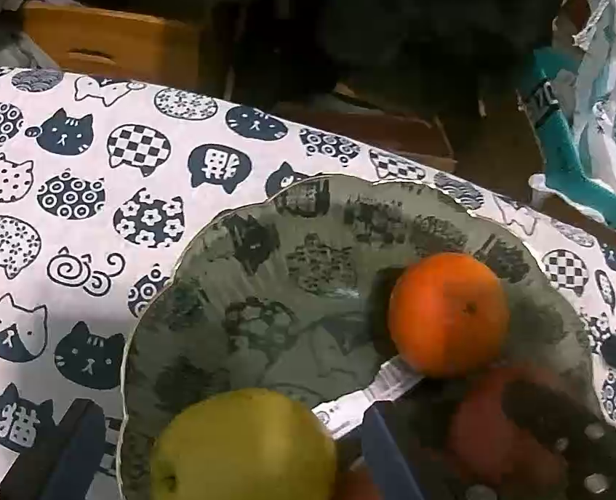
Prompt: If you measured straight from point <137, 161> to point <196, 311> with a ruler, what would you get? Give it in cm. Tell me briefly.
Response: Straight line: 10.4 cm.

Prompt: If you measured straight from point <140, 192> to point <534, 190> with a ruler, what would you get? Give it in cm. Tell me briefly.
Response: Straight line: 42.6 cm.

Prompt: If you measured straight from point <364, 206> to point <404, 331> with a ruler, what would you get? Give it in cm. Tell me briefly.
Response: Straight line: 9.0 cm.

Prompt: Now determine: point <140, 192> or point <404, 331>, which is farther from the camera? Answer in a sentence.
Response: I think point <140, 192>.

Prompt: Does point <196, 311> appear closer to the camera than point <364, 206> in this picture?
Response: yes

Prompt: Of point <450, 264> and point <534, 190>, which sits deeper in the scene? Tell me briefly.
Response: Farther: point <534, 190>

